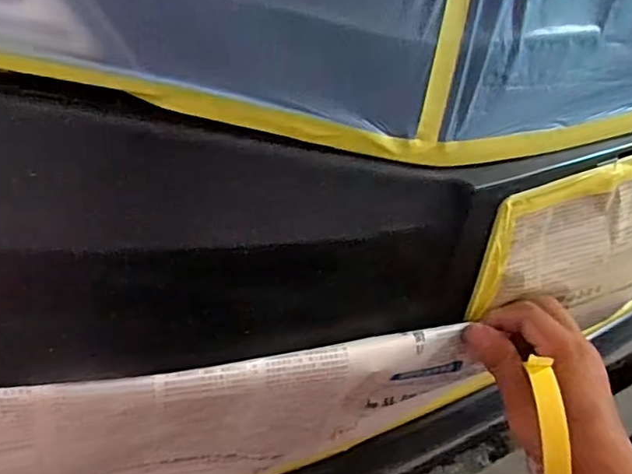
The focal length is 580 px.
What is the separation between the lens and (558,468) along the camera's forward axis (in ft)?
1.075

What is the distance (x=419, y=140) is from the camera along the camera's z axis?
329 mm

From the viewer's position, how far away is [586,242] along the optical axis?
1.402ft

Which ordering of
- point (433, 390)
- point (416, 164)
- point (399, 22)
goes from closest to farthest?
point (399, 22), point (416, 164), point (433, 390)

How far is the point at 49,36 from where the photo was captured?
0.861 feet

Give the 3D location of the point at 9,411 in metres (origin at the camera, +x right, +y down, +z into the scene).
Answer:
(-0.161, 0.093, 0.302)

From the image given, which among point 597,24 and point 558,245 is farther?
point 558,245

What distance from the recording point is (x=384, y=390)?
1.581 feet

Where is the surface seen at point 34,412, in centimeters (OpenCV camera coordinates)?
(-15.1, 9.4, 30.7)

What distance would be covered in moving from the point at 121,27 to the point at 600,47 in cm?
28.6

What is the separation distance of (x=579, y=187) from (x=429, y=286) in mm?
120

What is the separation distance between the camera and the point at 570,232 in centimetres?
41.3

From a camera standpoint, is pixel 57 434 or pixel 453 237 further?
pixel 453 237

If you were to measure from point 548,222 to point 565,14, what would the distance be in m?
0.129

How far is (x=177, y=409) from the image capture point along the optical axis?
337mm

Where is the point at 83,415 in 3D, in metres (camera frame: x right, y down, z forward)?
(-0.130, 0.100, 0.321)

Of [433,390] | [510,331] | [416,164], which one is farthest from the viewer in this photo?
[433,390]

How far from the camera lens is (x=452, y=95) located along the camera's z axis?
329mm

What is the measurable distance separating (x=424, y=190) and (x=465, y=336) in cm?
11.5

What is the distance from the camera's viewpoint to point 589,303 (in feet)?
1.490

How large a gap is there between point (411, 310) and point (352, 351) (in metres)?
0.056

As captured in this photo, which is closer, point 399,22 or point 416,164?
point 399,22

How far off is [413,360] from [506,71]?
7.35 inches
